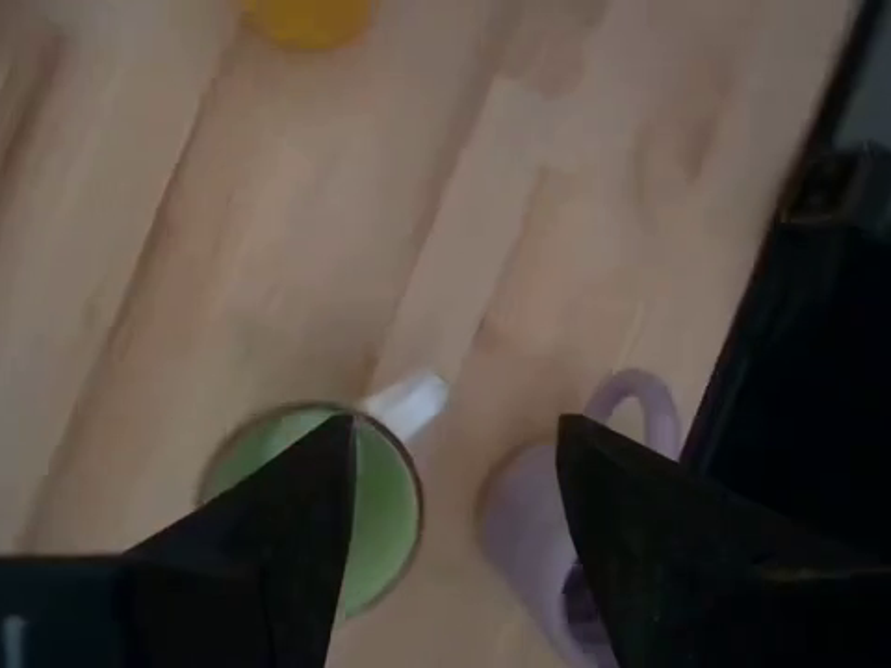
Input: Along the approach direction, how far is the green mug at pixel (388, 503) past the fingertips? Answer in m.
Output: For the fingertips to be even with the green mug at pixel (388, 503), the arm must advance 0.103 m.
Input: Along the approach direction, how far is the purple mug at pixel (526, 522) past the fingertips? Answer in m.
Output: For the fingertips to be even with the purple mug at pixel (526, 522), the arm must advance 0.142 m.
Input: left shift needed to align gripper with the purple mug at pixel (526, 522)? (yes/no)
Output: No.
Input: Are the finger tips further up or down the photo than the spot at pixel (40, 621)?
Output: The finger tips are further up in the photo.
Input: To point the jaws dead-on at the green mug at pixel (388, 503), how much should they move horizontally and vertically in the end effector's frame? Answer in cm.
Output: The alignment correction needed for the green mug at pixel (388, 503) in the gripper's own frame is 1.8 cm to the left and 8.6 cm down.
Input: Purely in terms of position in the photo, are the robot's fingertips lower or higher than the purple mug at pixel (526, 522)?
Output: In the photo, the robot's fingertips appear higher than the purple mug at pixel (526, 522).
